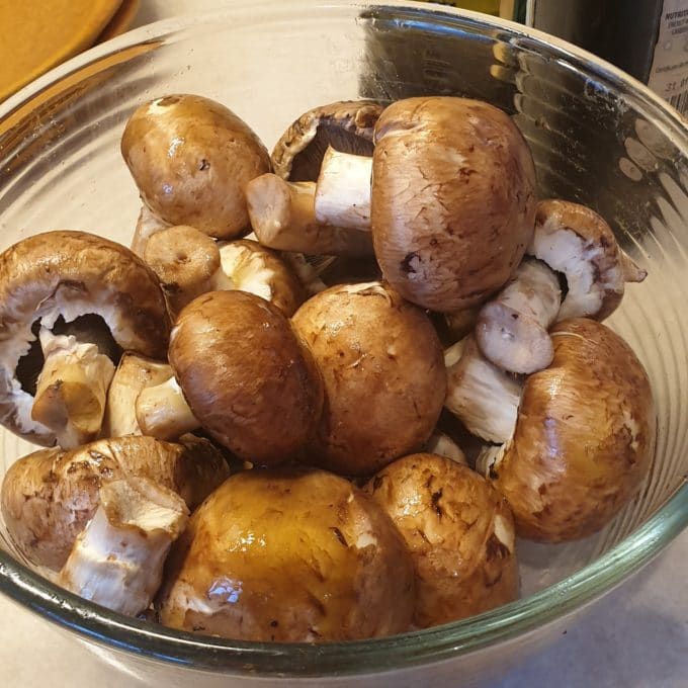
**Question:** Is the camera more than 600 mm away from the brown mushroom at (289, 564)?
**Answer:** no

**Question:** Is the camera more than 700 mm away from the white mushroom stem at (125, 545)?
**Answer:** no

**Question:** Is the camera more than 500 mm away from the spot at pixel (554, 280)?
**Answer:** no

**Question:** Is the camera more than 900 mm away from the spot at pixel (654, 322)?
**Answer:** no

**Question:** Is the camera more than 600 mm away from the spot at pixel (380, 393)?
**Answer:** no

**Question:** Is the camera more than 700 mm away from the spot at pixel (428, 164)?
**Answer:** no

